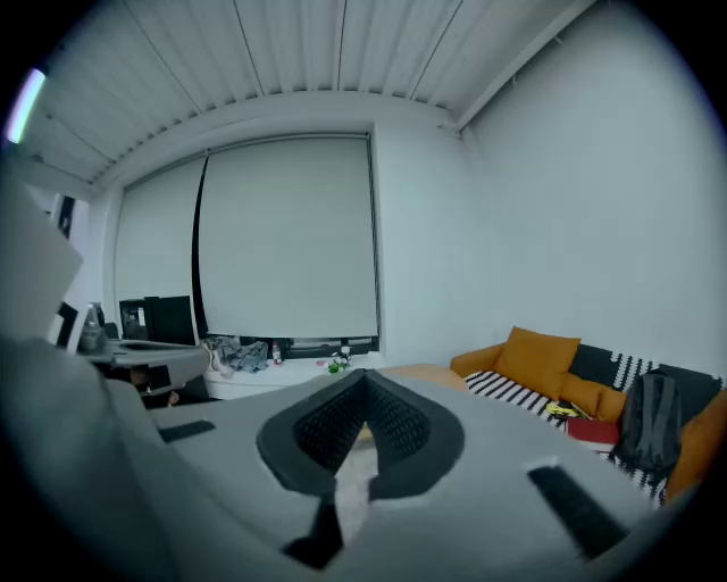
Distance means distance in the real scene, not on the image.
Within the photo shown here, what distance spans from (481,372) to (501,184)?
1.57 meters

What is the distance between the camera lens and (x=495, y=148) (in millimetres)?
1095

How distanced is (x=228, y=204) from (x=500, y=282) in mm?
2620

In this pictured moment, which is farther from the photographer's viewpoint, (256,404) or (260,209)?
(260,209)

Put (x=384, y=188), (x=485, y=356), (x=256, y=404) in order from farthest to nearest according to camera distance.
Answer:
(x=384, y=188) → (x=485, y=356) → (x=256, y=404)

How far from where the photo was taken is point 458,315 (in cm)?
139.1

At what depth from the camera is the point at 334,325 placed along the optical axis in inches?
55.06

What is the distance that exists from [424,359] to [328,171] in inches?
74.23

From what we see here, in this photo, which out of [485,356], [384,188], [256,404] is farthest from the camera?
[384,188]

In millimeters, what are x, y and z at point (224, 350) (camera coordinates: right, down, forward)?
(-1096, 507, 1068)

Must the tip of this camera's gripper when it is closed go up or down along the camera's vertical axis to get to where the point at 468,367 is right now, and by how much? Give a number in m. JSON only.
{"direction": "down", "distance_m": 0.522}

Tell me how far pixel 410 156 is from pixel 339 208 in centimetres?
82.8

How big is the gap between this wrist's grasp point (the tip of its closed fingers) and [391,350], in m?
1.30

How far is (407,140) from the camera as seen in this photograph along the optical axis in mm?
1326

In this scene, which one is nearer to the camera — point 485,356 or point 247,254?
point 485,356

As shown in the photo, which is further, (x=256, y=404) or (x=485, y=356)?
(x=485, y=356)

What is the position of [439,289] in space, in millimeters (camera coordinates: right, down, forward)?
(614, 31, 1363)

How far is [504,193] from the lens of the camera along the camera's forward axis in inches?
45.01

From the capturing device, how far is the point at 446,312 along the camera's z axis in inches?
54.13

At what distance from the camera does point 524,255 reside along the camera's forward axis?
3.467 feet

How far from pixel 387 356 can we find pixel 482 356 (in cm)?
71.4

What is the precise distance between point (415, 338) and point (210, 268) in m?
1.96

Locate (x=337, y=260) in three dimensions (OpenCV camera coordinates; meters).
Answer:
(-0.227, -0.205, 1.406)

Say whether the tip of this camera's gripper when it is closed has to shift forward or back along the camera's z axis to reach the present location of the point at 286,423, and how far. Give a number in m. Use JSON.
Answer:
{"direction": "back", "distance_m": 0.059}

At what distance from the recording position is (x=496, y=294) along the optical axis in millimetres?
1338

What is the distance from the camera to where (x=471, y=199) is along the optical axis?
141.5 cm

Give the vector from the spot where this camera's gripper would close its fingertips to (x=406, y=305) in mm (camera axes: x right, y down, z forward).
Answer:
(329, 102, 1218)
